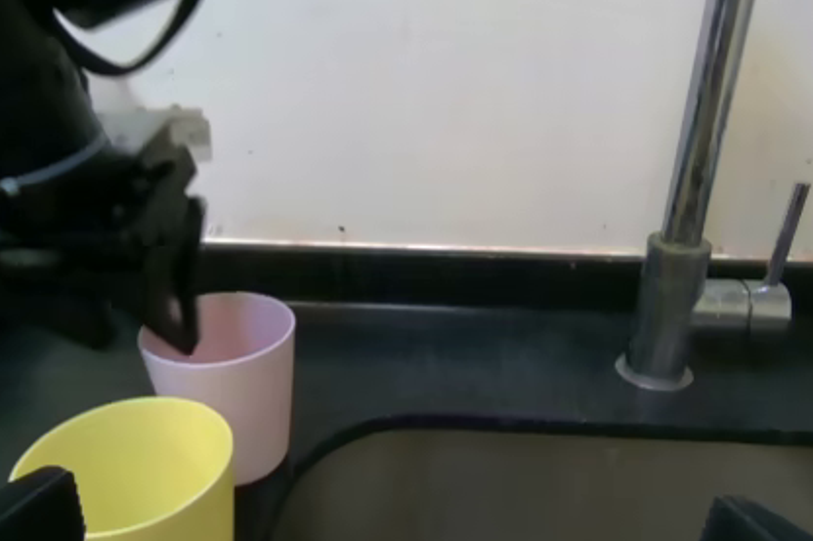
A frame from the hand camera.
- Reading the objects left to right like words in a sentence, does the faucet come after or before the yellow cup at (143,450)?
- after
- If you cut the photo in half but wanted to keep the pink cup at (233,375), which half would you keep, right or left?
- left
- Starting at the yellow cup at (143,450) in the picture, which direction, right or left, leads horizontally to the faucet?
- right
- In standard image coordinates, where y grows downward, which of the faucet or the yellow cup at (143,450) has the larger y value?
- the yellow cup
